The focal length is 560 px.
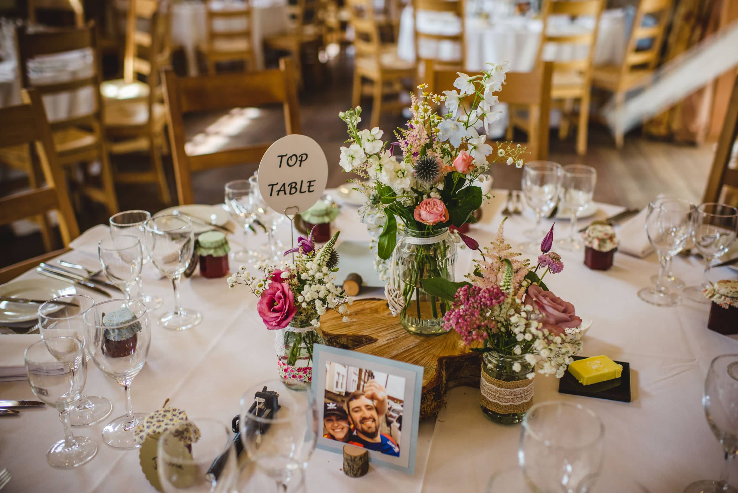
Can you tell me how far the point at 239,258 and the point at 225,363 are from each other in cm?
42

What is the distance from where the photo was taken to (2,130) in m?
1.44

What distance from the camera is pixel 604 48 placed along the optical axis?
4410 mm

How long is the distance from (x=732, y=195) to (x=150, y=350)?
2.82 meters

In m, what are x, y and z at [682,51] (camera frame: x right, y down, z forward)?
(2.59, -1.61, 4.59)

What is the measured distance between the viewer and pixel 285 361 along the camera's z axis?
0.90 meters

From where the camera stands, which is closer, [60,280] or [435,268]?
[435,268]

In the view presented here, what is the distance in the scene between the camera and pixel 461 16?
382cm

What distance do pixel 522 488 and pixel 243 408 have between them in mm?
372

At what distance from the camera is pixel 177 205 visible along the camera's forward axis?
3.65 m

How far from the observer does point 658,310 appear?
115 cm

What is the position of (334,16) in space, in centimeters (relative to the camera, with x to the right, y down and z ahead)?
(-45, -301, 728)

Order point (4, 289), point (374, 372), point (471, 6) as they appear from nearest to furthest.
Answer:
point (374, 372) < point (4, 289) < point (471, 6)

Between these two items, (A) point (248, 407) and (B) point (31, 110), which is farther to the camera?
(B) point (31, 110)

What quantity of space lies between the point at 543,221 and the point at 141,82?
386 cm

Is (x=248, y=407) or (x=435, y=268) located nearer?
(x=248, y=407)

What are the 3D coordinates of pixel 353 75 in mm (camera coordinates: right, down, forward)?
(-198, -2139, 6973)

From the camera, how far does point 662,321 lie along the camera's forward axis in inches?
43.8

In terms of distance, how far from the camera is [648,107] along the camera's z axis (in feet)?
15.6

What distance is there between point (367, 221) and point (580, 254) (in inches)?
26.5

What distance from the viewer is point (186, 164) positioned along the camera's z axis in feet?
5.80

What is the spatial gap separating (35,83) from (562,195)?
8.49ft

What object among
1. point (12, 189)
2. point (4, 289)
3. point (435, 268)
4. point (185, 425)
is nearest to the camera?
point (185, 425)
